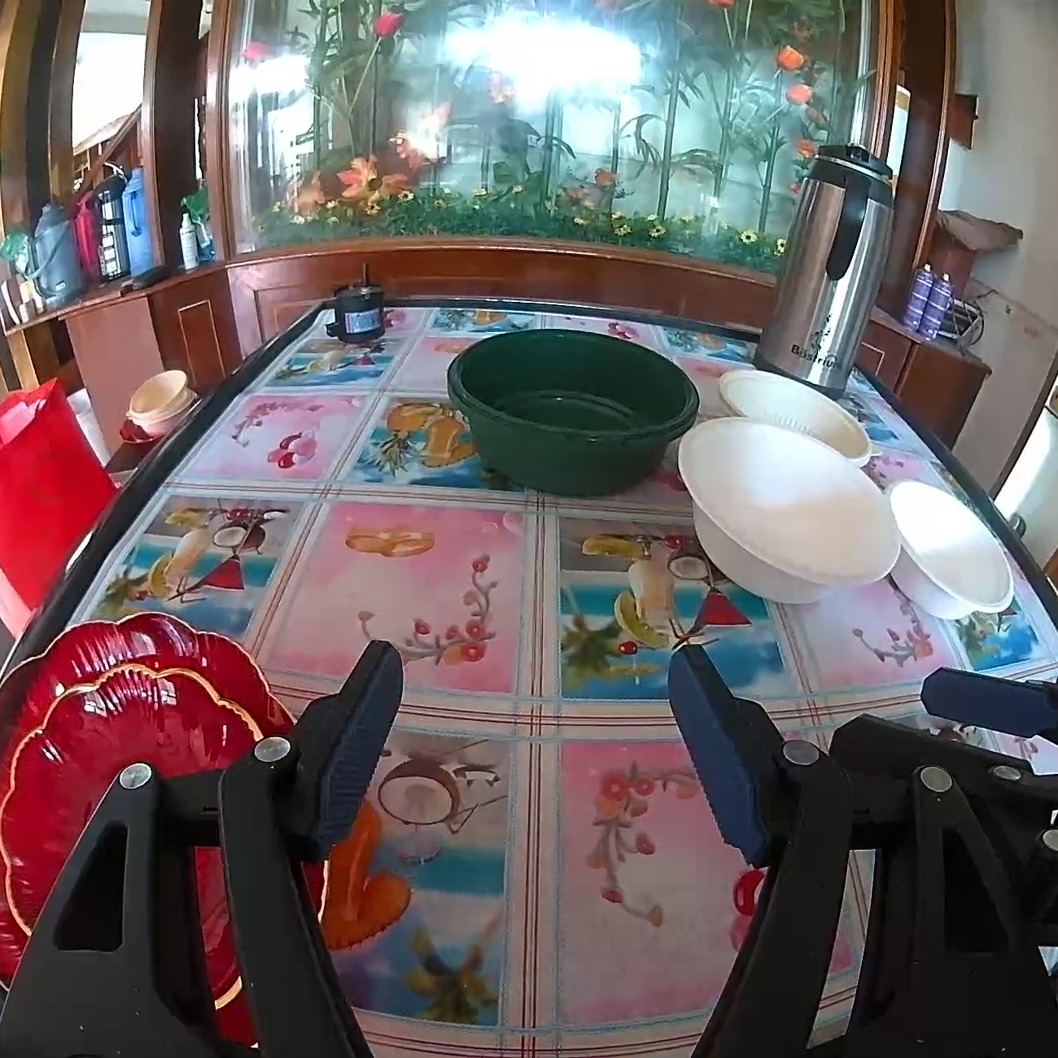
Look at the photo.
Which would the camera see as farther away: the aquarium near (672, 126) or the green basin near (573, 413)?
aquarium
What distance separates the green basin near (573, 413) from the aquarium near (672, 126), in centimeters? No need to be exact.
114
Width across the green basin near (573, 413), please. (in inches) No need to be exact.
6
